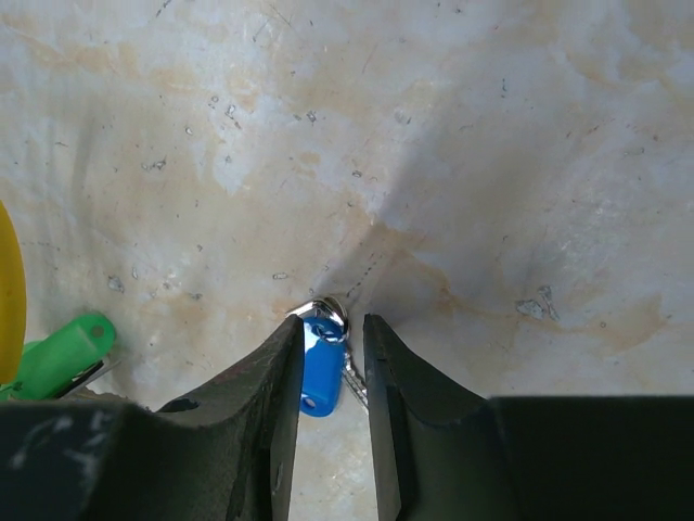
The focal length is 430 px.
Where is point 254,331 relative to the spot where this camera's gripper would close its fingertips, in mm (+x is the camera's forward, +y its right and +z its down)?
(23, -34, 7)

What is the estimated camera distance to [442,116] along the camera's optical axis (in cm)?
11.7

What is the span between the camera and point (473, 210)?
0.408 feet

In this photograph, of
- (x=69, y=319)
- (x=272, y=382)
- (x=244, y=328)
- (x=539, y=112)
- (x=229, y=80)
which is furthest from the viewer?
(x=69, y=319)

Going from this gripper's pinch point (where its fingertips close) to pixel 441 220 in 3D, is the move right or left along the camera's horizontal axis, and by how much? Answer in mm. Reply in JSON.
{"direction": "right", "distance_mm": 32}

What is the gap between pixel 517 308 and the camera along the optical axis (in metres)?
0.132

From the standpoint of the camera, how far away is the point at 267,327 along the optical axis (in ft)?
0.553

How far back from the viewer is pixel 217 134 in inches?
5.60

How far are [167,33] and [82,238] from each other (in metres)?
0.099

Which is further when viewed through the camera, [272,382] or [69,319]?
[69,319]

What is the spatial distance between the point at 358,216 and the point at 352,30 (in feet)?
0.175

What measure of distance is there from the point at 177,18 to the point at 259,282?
0.091m

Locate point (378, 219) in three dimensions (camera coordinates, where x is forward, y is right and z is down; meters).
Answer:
(0.135, 0.010, -0.014)

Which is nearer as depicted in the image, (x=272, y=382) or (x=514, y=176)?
(x=272, y=382)

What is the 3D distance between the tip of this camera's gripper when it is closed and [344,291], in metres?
0.011

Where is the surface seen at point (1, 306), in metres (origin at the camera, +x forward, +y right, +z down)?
(0.161, -0.132, 0.016)

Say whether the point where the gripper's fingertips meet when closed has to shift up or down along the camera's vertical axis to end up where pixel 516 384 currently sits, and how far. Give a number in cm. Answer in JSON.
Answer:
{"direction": "down", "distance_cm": 2.0}

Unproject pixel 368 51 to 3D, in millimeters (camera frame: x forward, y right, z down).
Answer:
(117, 6, -59)

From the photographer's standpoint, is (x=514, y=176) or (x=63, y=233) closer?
(x=514, y=176)

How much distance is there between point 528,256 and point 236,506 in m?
0.101

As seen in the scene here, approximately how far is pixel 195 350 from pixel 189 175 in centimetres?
7.9

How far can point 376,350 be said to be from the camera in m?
0.107

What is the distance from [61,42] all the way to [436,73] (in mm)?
133

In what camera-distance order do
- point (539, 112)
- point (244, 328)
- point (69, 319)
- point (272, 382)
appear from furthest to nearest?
point (69, 319)
point (244, 328)
point (539, 112)
point (272, 382)

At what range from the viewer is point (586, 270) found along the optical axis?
12.1 cm

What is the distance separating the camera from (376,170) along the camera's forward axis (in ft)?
0.425

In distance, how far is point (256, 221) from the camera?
15.1cm
